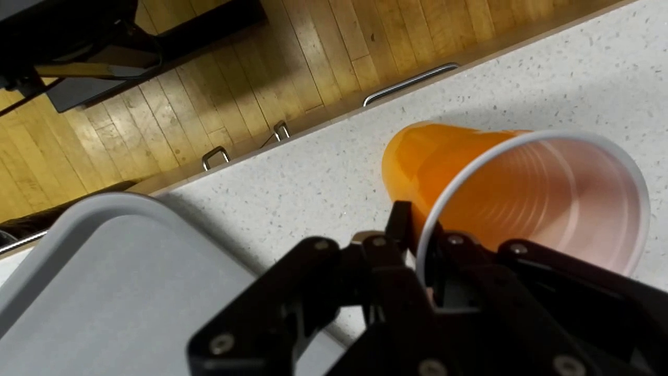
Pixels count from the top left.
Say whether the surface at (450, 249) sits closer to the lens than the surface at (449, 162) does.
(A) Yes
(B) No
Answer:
A
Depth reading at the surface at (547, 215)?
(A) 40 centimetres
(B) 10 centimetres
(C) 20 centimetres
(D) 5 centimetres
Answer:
C
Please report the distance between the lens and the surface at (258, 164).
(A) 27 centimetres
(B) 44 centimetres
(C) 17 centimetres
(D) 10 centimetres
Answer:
A
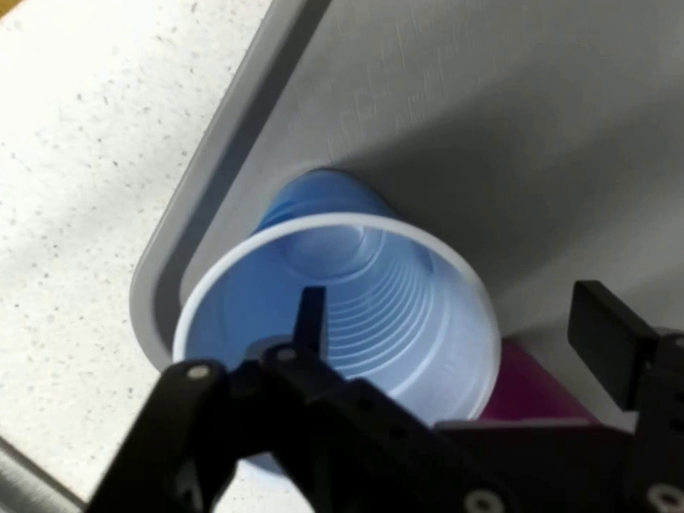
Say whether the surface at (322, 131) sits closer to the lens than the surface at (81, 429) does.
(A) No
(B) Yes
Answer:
B
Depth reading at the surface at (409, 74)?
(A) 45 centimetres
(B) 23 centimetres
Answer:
B
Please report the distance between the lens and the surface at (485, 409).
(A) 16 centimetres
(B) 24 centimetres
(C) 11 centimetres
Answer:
B
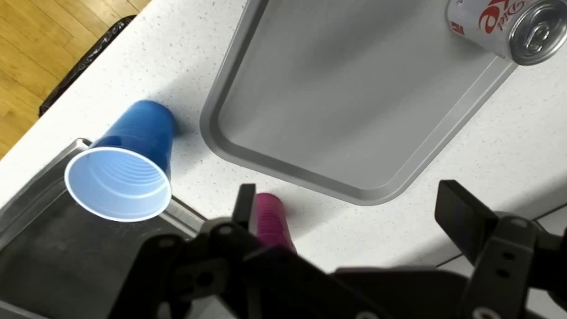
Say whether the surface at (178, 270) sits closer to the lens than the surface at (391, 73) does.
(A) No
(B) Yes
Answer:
B
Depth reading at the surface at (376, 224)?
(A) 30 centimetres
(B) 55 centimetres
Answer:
B
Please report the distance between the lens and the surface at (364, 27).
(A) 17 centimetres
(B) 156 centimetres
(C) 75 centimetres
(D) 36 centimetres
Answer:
D
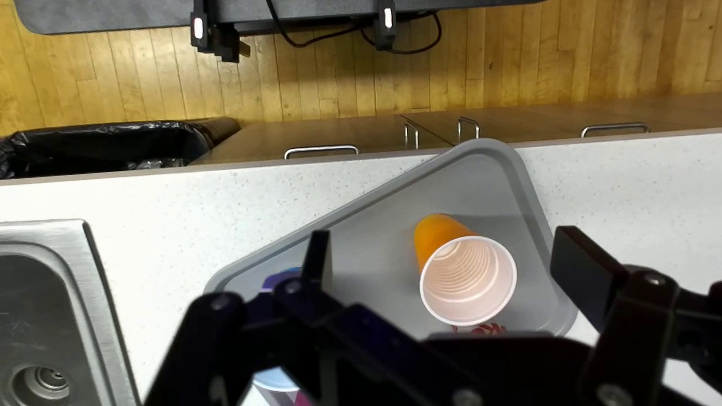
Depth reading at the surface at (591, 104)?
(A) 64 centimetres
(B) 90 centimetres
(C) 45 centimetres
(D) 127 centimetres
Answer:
D
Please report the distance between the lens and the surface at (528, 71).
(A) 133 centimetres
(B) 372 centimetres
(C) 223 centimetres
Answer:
A
